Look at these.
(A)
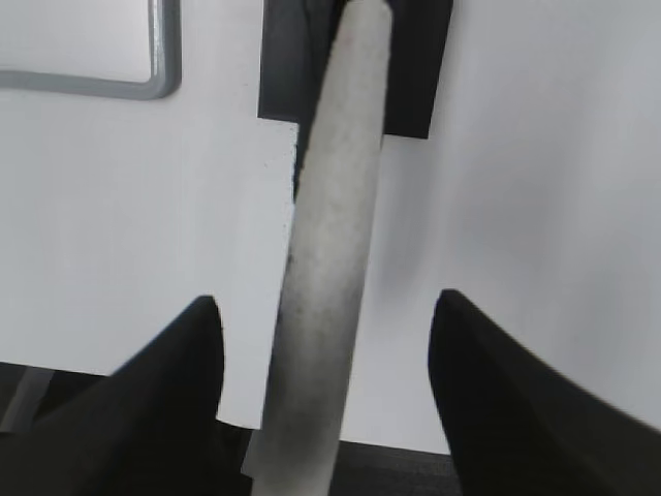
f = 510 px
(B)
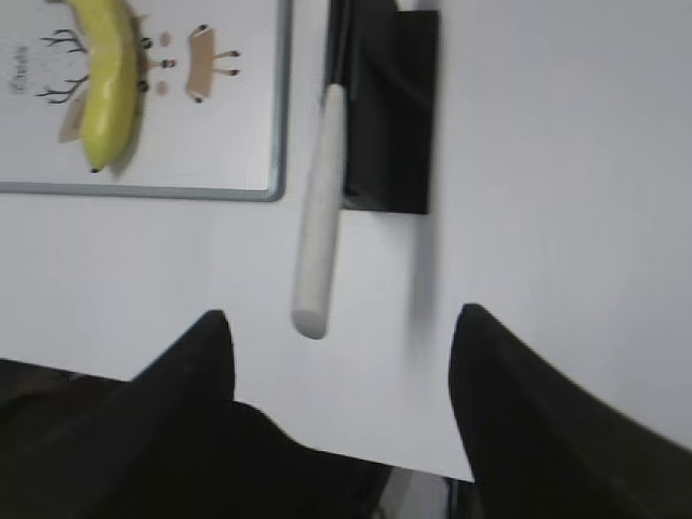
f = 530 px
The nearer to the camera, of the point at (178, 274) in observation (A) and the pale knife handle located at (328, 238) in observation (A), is the pale knife handle located at (328, 238) in observation (A).
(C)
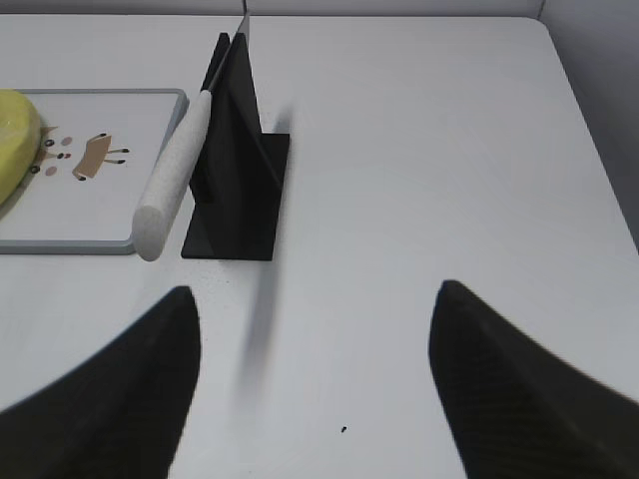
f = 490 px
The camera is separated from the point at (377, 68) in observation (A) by 9 cm.
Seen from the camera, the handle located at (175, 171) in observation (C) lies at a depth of 28 cm.
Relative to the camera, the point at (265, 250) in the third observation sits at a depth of 42 cm.
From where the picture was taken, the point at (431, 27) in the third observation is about 62 cm away.
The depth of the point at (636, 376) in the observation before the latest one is 35 cm.
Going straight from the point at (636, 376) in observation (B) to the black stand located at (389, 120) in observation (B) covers 24 cm.
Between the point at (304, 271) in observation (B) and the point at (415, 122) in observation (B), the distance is 19 cm.
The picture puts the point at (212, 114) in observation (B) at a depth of 43 cm.
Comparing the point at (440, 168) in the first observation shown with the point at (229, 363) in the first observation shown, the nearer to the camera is the point at (440, 168) in the first observation shown.
